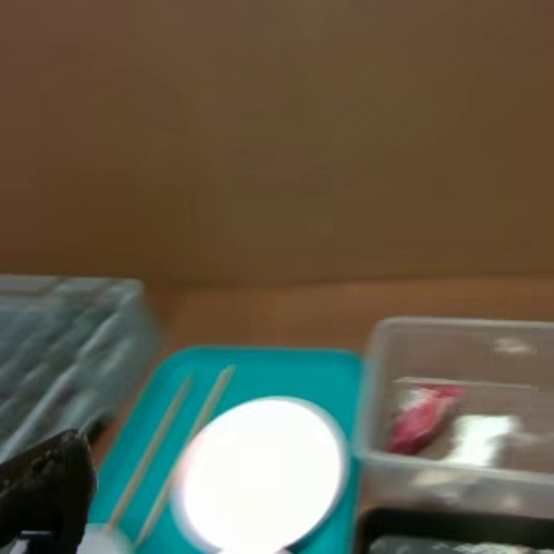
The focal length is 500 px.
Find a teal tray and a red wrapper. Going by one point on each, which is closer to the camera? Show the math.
Teal tray: at (314, 376), depth ≈ 66.5 cm
Red wrapper: at (431, 400), depth ≈ 58.3 cm
Compare the depths: 58.3 < 66.5
Closer: red wrapper
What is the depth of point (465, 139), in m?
0.637
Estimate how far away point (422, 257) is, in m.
0.765
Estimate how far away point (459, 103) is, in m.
0.610
